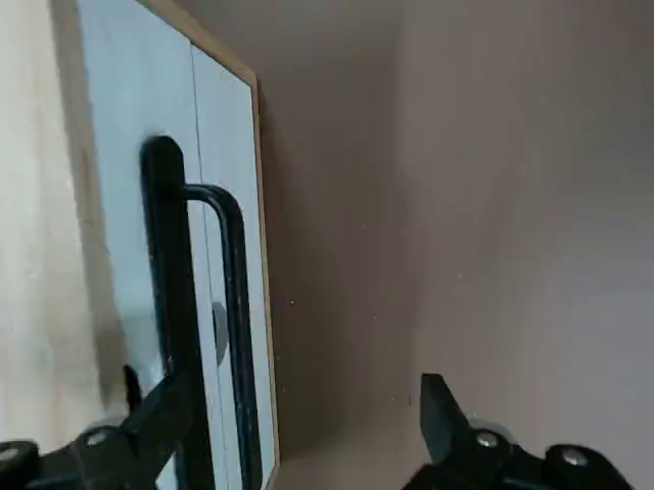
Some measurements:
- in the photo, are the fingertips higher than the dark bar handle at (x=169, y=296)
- No.
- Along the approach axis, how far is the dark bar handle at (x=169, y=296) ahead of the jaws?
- About 0.6 cm.
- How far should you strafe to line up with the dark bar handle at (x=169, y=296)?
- 5.6 cm to the left.
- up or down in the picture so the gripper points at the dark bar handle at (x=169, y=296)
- Up.
